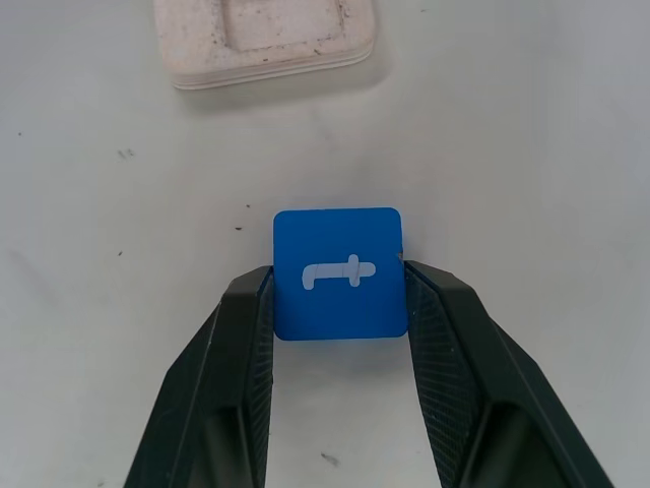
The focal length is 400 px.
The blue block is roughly 3 cm across.
